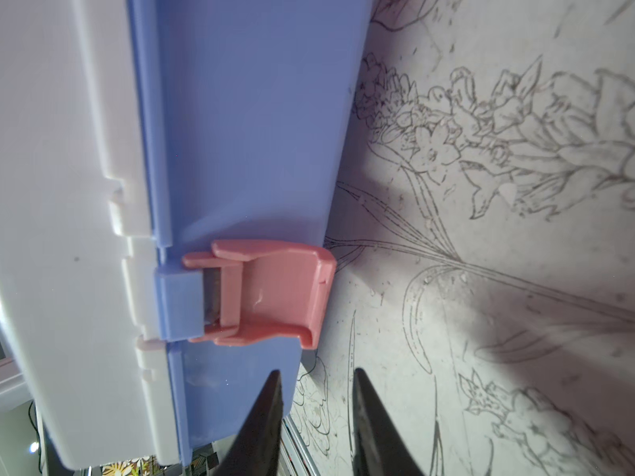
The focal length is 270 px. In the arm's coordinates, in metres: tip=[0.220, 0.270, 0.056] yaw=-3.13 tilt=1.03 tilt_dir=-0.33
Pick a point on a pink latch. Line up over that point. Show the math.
Pink latch: at (275, 280)
Where the gripper would land: (416, 339)
Offset right in the picture ≈ -0.028 m
Offset up in the picture ≈ 0.028 m
Picture right, in the arm's axes = (cos(yaw), sin(yaw)) = (cos(-3.13), sin(-3.13)) = (-1.000, -0.012)
Picture up, in the arm's axes = (-sin(yaw), cos(yaw)) = (0.012, -1.000)
Move = offset right * picture right + offset up * picture up = -0.028 * (-1.000, -0.012) + 0.028 * (0.012, -1.000) = (0.028, -0.028) m
New position = tip + move = (0.220, 0.270) + (0.028, -0.028) = (0.248, 0.242) m
Length of the move = sqrt(0.028^2 + (-0.028)^2) = 0.040 m
Lined up before moving (within 0.02 m)? 0.040 >= 0.02, so no
